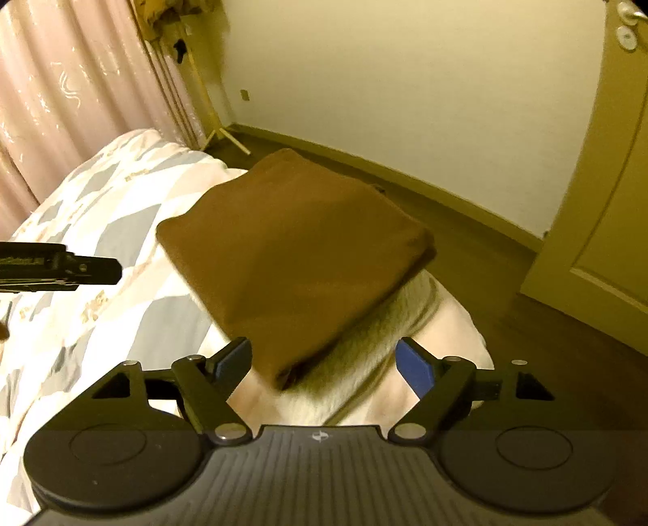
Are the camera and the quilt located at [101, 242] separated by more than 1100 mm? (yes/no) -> No.
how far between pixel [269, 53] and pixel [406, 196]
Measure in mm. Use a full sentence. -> The direct distance between pixel [269, 53] and pixel [406, 196] works out to 1133 mm.
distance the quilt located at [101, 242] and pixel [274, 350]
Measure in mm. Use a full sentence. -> distance from the quilt located at [101, 242] to pixel [274, 350] is roughly 564 mm
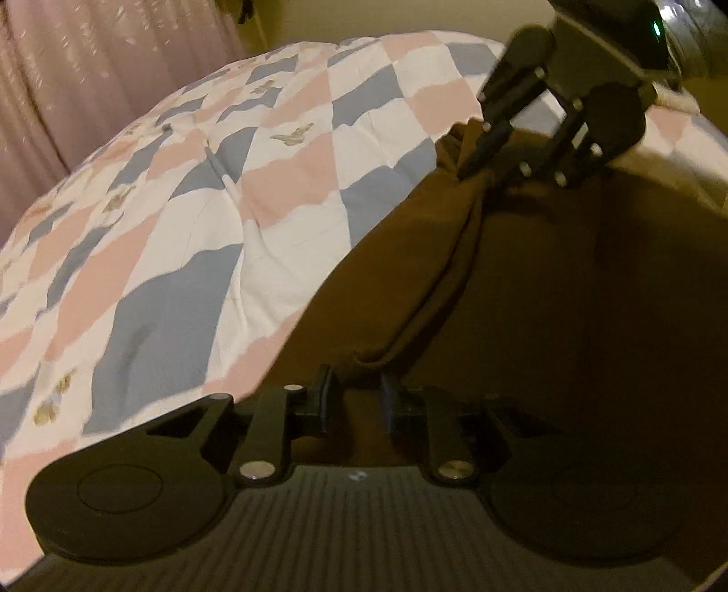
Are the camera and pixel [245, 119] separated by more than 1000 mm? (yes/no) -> No.
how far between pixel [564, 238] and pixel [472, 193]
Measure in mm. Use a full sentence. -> The direct distance between pixel [564, 238] and pixel [472, 193] works out to 72 mm.
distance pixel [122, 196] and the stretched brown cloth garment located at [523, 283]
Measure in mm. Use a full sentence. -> distance from pixel [122, 196] to the stretched brown cloth garment located at [523, 283] is roughly 555 mm
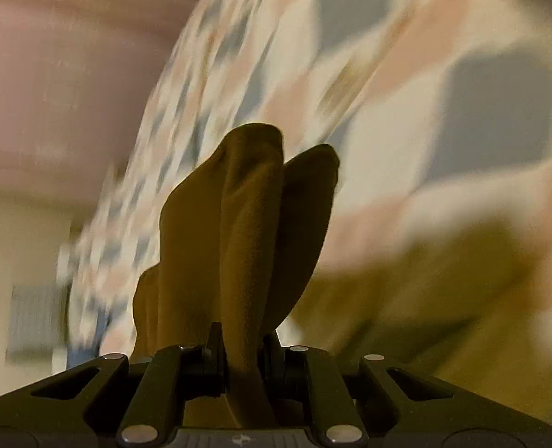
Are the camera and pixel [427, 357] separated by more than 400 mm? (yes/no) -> No.
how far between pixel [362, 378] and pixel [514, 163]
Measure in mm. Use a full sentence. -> The direct distance between pixel [362, 378] and pixel [514, 163] works out to 247 mm.
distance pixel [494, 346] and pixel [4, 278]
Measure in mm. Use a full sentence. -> distance from pixel [494, 346] to pixel [4, 278] is roughly 2270 mm
